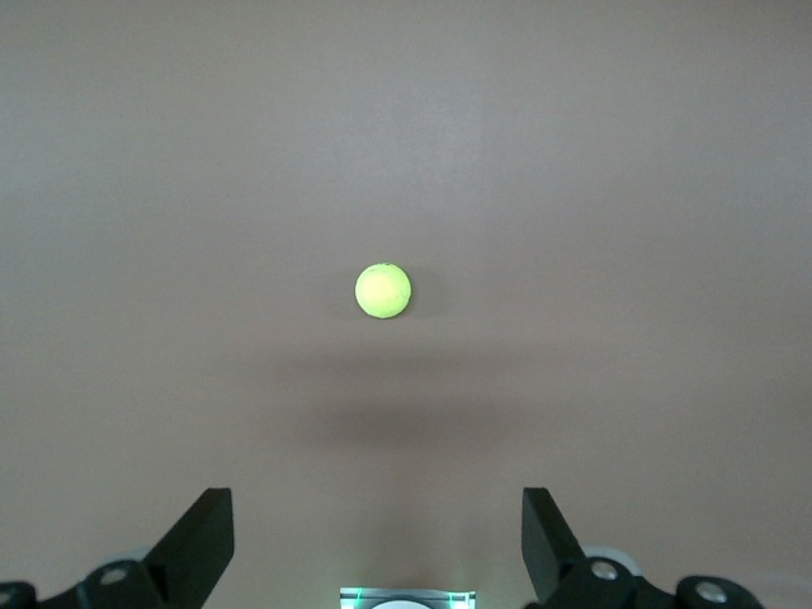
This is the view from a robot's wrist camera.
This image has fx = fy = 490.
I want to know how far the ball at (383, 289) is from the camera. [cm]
56.9
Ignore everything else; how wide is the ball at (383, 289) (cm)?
6.7
